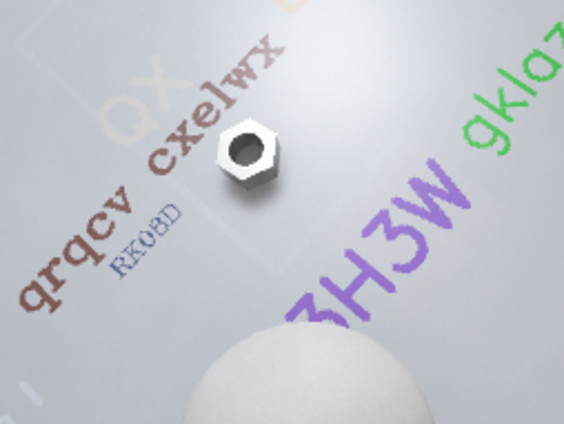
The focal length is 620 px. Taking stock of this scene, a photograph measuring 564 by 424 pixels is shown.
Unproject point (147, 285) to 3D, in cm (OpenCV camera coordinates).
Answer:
(-4.6, 2.6, 21.3)

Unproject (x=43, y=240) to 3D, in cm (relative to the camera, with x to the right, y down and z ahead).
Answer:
(-8.6, 1.1, 22.6)

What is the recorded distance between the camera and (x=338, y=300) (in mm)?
201

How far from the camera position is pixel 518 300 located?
191mm

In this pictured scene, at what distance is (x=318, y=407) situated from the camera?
12.9 centimetres

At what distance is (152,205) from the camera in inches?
8.78

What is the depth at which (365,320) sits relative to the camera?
0.646ft

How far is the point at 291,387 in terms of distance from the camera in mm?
132

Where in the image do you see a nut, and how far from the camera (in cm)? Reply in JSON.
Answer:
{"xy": [243, 140], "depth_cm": 22.0}

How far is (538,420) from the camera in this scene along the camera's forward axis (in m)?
0.18

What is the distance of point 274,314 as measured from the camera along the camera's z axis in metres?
0.20
